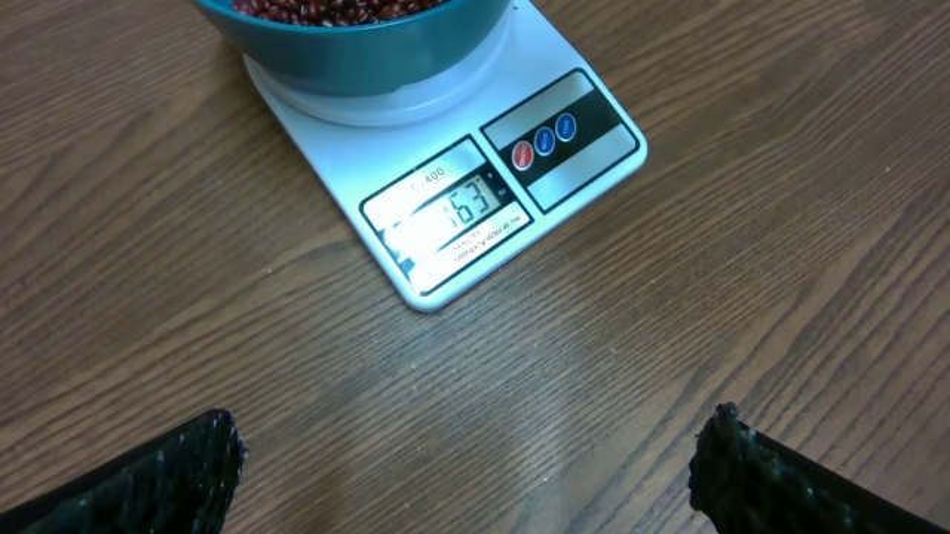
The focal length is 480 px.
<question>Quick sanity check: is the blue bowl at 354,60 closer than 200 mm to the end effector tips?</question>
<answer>yes</answer>
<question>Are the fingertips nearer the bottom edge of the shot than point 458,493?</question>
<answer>No.</answer>
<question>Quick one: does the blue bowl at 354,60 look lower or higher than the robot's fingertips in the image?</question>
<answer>Higher.</answer>
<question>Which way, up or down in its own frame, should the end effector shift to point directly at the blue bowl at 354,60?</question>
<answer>Up.</answer>
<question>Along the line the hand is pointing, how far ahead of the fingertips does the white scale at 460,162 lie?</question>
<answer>0.170 m forward.</answer>
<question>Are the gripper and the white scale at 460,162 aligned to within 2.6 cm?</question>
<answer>yes</answer>
